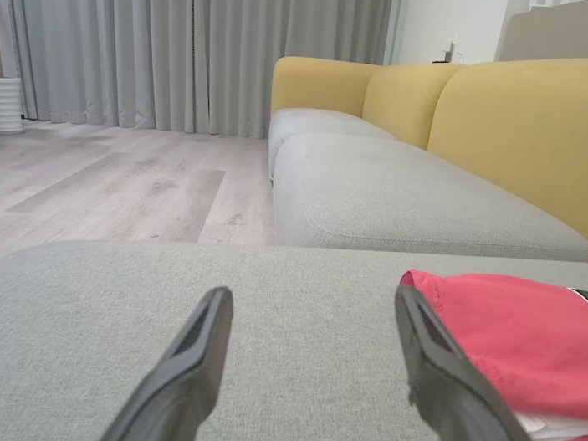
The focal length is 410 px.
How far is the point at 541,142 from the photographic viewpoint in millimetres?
964

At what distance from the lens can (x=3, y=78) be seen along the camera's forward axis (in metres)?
2.91

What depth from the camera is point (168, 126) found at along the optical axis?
3.70m

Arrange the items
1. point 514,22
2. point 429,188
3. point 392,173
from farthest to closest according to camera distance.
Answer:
point 514,22 → point 392,173 → point 429,188

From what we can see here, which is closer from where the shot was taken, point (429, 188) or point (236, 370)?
point (236, 370)

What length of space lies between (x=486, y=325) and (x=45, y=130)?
143.94 inches

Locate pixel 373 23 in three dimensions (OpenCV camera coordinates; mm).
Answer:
(665, -1636, 3547)

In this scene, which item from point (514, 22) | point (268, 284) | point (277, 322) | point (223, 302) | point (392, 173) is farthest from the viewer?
point (514, 22)

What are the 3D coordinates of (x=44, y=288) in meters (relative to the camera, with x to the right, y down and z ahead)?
(-0.215, 0.059, 0.352)

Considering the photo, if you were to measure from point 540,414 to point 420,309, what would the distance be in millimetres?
171

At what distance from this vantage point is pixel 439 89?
1.66m

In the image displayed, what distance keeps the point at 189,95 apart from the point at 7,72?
1.30m

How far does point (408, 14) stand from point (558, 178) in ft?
8.35

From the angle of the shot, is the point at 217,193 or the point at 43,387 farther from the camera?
the point at 217,193

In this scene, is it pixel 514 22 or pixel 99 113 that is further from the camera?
pixel 99 113

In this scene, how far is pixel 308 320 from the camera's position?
310mm

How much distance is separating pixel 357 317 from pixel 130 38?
3759 mm

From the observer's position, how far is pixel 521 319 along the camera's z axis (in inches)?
10.32

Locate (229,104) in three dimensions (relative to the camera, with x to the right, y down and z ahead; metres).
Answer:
(-0.552, -0.994, 3.679)

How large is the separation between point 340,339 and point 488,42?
6.524ft

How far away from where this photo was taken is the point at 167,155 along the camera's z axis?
2.73 metres

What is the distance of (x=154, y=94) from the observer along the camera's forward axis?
361.5 centimetres

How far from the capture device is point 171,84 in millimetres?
3602
